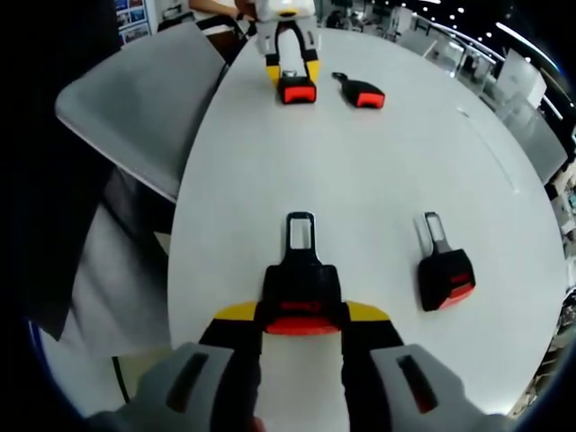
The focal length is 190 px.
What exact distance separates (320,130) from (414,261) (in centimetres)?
17.7

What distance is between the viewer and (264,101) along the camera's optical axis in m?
0.248

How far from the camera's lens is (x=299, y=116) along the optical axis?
0.740ft

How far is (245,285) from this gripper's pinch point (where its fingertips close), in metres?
0.044

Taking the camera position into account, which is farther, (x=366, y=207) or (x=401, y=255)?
(x=366, y=207)

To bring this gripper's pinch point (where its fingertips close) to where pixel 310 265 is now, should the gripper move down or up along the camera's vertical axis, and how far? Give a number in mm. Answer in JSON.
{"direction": "up", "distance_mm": 30}

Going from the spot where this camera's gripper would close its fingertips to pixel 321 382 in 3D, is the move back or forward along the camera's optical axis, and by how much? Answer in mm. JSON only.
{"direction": "back", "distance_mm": 26}

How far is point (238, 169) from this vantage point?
184 mm

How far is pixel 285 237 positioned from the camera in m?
0.147

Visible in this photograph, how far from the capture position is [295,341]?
0.115 m

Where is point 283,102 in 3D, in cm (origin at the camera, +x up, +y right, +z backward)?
(17.2, -1.8, -24.0)

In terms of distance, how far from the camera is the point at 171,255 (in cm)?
14.4

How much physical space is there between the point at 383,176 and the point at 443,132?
0.676 ft

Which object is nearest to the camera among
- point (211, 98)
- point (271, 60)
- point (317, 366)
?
point (317, 366)

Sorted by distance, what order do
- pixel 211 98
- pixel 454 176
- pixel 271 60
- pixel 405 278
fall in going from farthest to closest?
pixel 211 98 > pixel 271 60 > pixel 454 176 > pixel 405 278

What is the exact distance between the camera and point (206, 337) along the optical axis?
6.5 cm

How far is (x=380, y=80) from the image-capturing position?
31.4cm

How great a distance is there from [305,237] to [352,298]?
6.0cm

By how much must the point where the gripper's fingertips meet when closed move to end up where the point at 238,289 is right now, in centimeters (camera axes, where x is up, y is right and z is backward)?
(1.0, -4.7, -0.7)

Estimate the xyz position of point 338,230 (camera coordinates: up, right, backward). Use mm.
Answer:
(-9, 36, -153)

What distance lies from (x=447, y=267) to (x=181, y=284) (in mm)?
214

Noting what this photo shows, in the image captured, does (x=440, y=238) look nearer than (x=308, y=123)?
Yes

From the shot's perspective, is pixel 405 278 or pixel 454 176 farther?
pixel 454 176

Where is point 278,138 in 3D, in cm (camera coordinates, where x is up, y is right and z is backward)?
(9.4, -1.9, -20.5)

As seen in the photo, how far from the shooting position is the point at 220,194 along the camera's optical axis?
170 millimetres

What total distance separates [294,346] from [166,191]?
19.7 cm

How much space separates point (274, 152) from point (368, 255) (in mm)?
138
